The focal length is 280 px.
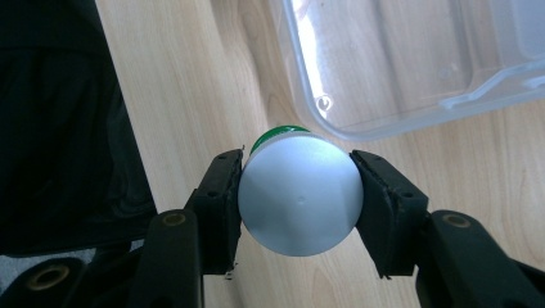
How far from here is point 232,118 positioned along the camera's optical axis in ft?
0.86

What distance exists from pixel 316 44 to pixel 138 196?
0.29 m

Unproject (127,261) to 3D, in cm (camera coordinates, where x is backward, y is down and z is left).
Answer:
(-6.6, 2.5, 3.4)

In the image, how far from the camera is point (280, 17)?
0.845 ft

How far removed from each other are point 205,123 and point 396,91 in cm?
18.4

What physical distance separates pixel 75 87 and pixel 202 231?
30.3cm

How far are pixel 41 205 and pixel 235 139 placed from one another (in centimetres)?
23.5

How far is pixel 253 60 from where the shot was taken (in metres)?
0.26

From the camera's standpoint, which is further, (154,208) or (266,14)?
(154,208)

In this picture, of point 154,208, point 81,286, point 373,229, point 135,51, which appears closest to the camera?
point 81,286

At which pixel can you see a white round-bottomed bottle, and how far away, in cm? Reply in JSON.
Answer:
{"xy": [298, 193], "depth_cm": 8.6}

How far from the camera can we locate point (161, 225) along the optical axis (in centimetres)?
6.6

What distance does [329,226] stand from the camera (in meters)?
0.09

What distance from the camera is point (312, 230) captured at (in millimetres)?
88

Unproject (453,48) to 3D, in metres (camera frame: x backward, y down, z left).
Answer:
(-0.266, -0.101, -0.174)

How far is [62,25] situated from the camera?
29.1cm

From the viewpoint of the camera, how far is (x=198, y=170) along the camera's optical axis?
26.4cm

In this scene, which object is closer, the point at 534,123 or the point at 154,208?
the point at 534,123
